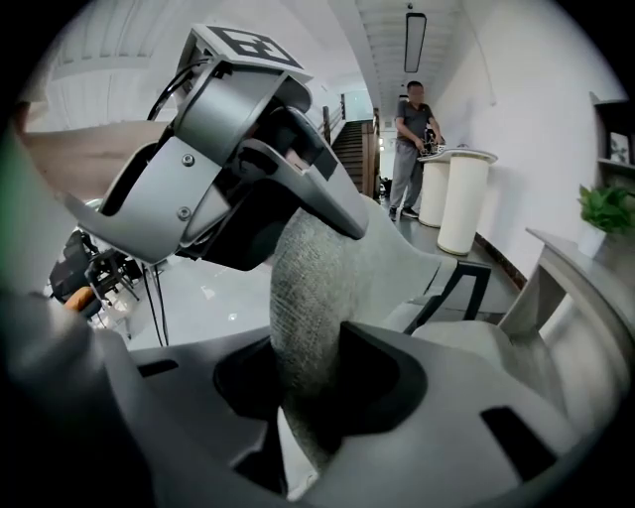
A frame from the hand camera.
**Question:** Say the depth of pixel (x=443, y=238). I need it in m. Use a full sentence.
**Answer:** The range from the camera to pixel (x=443, y=238) is 1.00 metres.

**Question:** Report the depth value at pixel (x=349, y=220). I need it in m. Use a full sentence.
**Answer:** The scene depth at pixel (x=349, y=220) is 0.10 metres.

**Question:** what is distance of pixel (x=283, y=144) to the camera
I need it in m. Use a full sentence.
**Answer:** Relative to the camera, pixel (x=283, y=144) sits at a depth of 0.07 metres.

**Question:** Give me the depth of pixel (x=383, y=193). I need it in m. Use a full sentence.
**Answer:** Looking through the camera, pixel (x=383, y=193) is about 4.23 metres away.

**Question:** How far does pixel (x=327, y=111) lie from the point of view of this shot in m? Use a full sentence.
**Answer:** Measured from the camera, pixel (x=327, y=111) is 3.36 metres away.

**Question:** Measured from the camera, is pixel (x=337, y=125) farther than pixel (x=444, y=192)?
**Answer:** yep

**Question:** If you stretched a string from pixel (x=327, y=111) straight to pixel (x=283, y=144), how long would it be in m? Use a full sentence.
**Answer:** The actual distance between pixel (x=327, y=111) and pixel (x=283, y=144) is close to 5.08 metres.

